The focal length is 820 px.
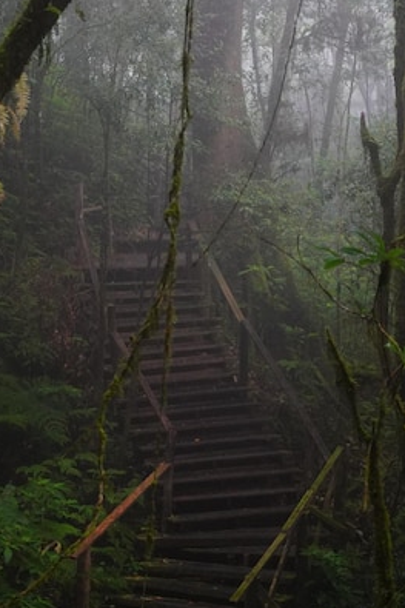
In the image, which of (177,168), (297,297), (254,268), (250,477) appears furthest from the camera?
(297,297)

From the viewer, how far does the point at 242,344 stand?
40.4 ft

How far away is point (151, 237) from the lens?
1572 centimetres

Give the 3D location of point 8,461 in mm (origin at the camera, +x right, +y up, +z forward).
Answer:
(-2426, -1964, 10138)

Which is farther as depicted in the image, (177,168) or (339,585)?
(339,585)

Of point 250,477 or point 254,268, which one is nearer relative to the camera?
point 250,477

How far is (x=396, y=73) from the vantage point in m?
7.50

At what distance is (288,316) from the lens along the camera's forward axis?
14642mm

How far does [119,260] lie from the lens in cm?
1474

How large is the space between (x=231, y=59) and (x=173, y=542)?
12937 mm

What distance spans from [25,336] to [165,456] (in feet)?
10.7

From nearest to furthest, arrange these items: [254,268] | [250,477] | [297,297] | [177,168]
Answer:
[177,168] < [250,477] < [254,268] < [297,297]

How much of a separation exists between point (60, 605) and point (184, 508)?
2.32 metres

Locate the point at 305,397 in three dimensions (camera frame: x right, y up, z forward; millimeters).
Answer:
(1552, -1419, 12459)

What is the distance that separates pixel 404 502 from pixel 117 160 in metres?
10.7

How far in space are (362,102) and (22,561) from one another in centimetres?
3719

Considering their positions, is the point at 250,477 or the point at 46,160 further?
the point at 46,160

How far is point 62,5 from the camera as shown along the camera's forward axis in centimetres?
323

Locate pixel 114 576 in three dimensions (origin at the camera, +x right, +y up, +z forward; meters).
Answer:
(-0.93, -2.91, 8.63)

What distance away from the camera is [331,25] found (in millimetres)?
23014

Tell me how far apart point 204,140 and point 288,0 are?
29.7 feet

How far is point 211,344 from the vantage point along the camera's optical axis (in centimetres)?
1362

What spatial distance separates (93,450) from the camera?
1073 centimetres
